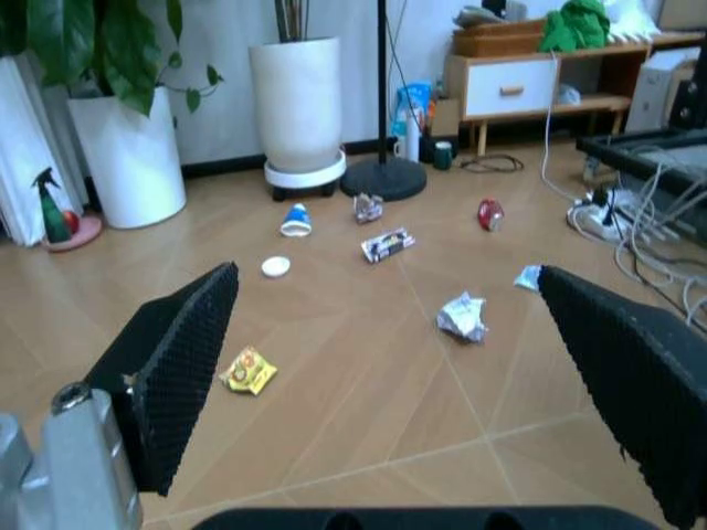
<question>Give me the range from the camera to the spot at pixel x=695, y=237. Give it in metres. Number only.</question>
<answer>1.14</answer>
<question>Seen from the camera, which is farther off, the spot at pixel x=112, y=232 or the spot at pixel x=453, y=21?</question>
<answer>spot at pixel x=453, y=21</answer>
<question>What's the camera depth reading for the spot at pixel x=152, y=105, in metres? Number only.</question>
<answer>1.43</answer>
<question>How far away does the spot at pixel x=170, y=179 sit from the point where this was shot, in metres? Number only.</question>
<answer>1.56</answer>
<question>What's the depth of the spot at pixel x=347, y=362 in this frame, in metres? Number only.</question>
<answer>0.87</answer>
